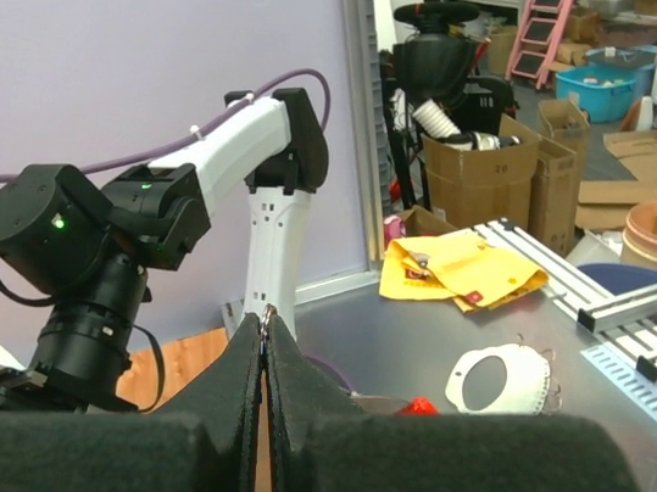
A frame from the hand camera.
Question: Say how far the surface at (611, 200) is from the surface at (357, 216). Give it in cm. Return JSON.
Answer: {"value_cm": 225}

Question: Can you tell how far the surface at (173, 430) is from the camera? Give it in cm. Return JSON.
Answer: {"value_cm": 3}

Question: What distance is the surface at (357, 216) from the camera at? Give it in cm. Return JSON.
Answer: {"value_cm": 94}

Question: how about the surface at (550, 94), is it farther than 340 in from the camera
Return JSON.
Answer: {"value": false}

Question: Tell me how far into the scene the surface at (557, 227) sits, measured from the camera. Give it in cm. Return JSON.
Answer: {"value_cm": 200}

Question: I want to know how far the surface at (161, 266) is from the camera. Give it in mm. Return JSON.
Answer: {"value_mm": 388}

